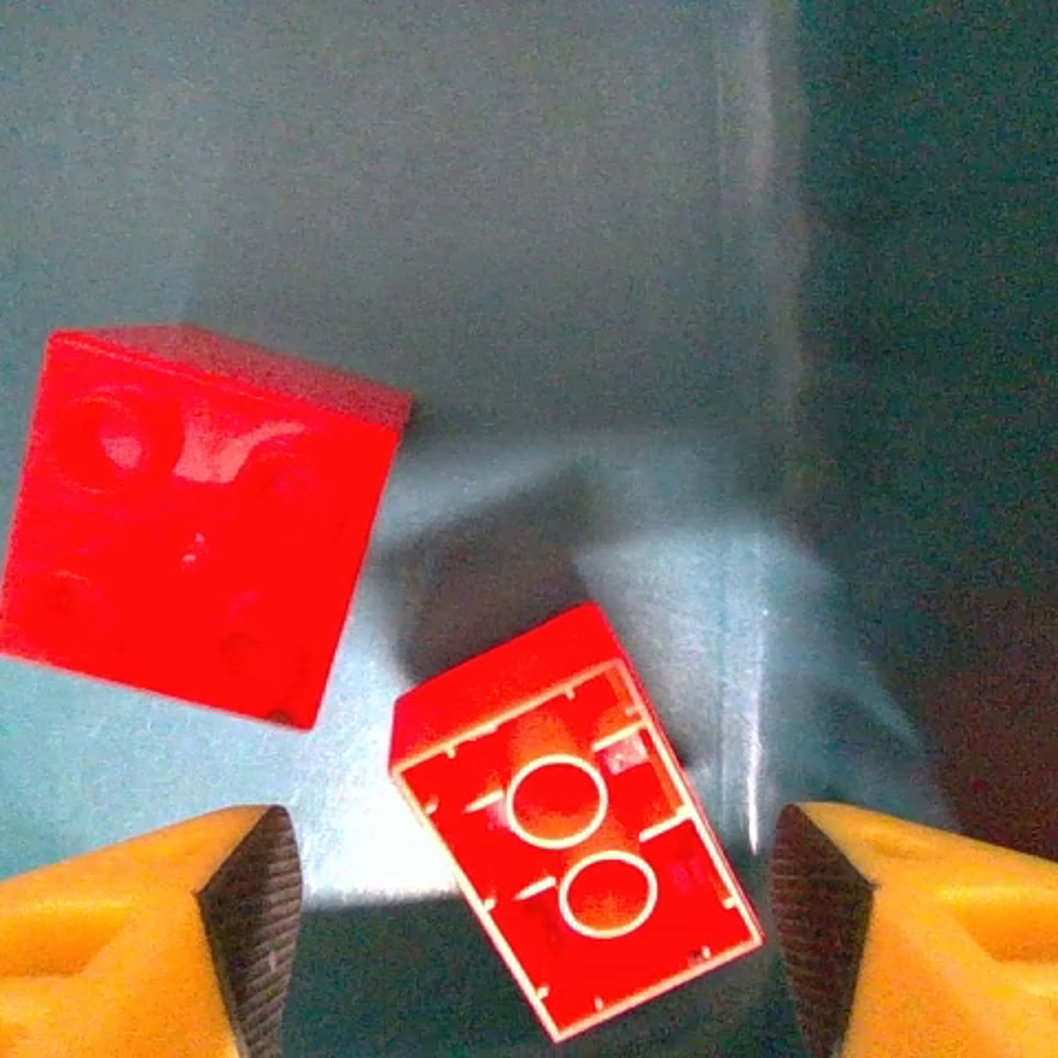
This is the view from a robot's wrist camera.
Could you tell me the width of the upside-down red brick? 31mm
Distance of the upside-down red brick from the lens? 108mm
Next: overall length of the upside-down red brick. 51mm
